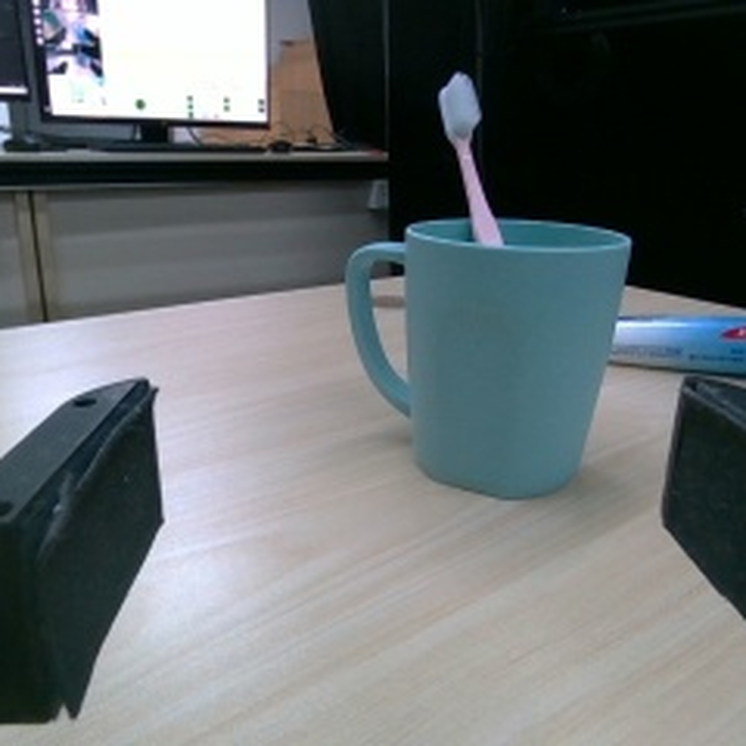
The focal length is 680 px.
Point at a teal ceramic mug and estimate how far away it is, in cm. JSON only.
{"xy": [511, 306], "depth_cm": 23.7}
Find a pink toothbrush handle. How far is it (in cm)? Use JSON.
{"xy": [480, 209], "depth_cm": 29.7}
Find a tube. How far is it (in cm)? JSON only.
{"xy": [732, 346], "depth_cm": 40.0}
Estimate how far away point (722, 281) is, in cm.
121.8
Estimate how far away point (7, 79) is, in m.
1.54
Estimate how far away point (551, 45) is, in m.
1.45
